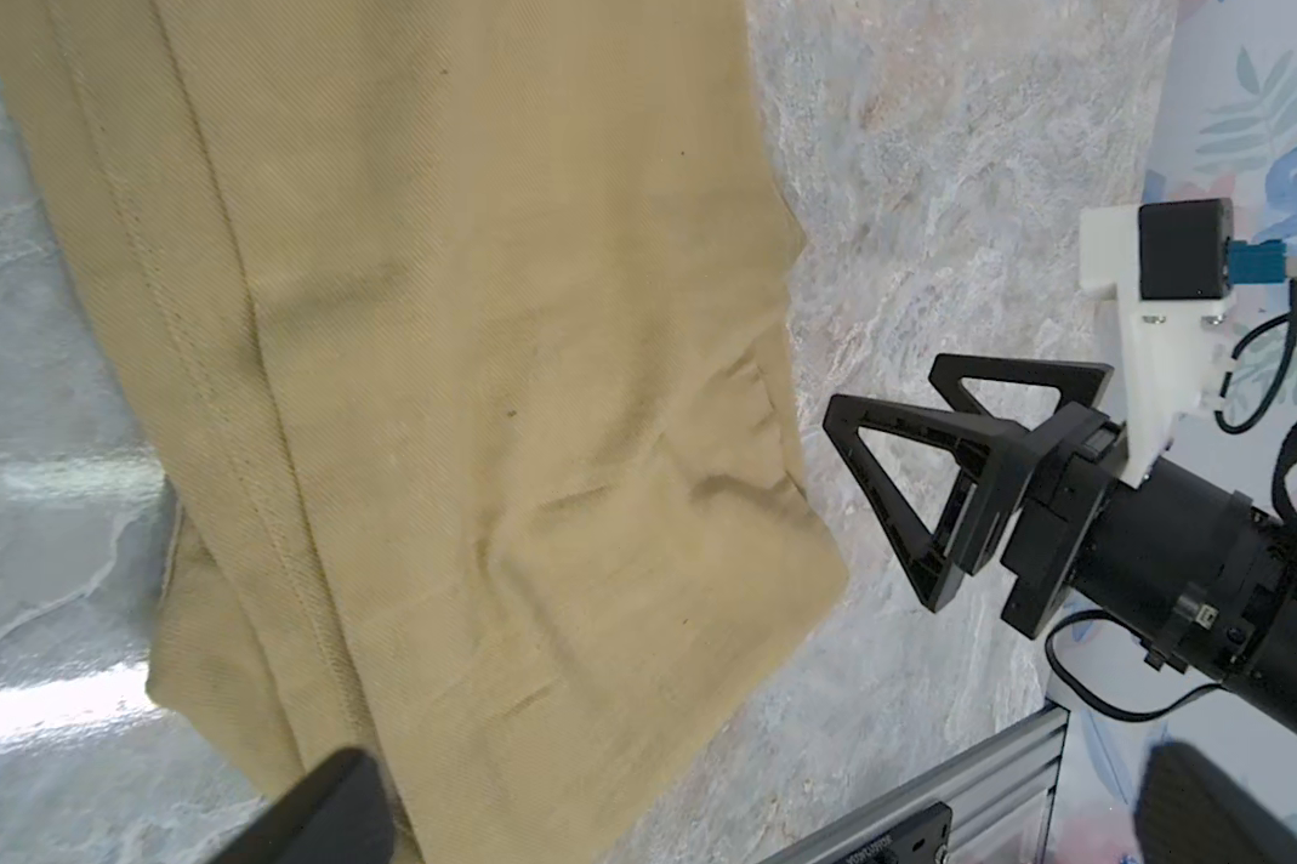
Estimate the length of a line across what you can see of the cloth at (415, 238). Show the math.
Actual span ≈ 26.5 cm
Endpoints: (75, 285), (779, 189)
Apparent span = √((779 − 75)² + (285 − 189)²) = 711 px
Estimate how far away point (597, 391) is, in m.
0.344
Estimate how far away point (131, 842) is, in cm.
25.7
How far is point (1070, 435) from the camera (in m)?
0.268
